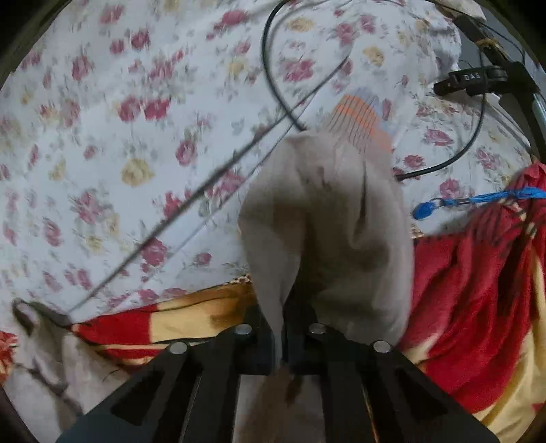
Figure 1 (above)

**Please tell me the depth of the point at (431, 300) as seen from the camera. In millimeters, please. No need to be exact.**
The picture puts the point at (431, 300) at a depth of 86 millimeters.

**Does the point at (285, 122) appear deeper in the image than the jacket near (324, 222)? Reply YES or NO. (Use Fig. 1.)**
YES

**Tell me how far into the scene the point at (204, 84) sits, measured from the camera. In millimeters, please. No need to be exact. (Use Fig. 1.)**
From the lens, the point at (204, 84) is about 114 millimeters away.

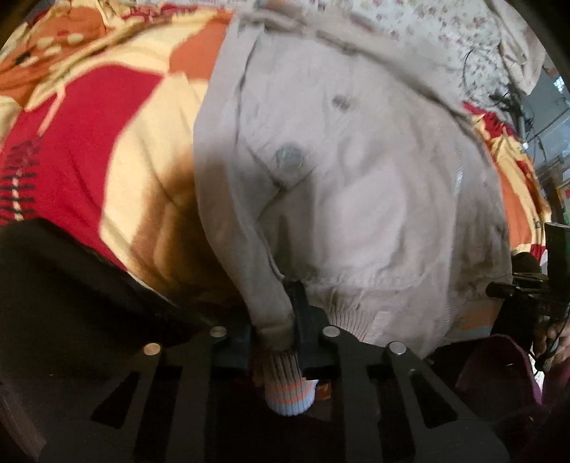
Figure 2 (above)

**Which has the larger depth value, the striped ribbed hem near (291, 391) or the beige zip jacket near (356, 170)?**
Measured from the camera, the farther of the striped ribbed hem near (291, 391) and the beige zip jacket near (356, 170) is the beige zip jacket.

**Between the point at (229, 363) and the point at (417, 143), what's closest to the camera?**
From the camera's viewpoint, the closer of the point at (229, 363) and the point at (417, 143) is the point at (229, 363).

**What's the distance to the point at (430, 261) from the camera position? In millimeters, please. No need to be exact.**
The camera sees the point at (430, 261) at a depth of 123 millimeters.

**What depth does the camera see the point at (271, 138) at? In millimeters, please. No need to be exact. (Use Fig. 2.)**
Looking through the camera, the point at (271, 138) is about 126 millimeters away.

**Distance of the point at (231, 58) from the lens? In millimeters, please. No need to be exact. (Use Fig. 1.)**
The picture puts the point at (231, 58) at a depth of 112 millimeters.

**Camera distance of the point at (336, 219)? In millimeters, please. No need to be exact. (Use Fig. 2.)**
Looking through the camera, the point at (336, 219) is about 116 millimeters away.

